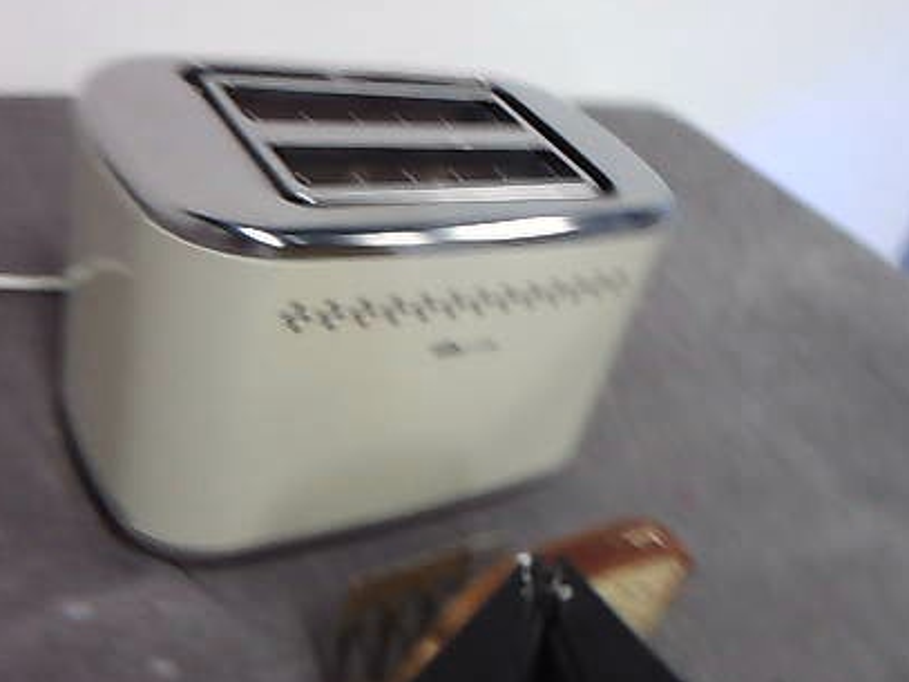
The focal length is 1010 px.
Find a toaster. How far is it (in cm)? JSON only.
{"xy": [356, 287], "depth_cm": 37.4}
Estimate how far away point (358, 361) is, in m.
0.398
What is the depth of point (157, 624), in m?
0.419
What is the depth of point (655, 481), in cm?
59.7
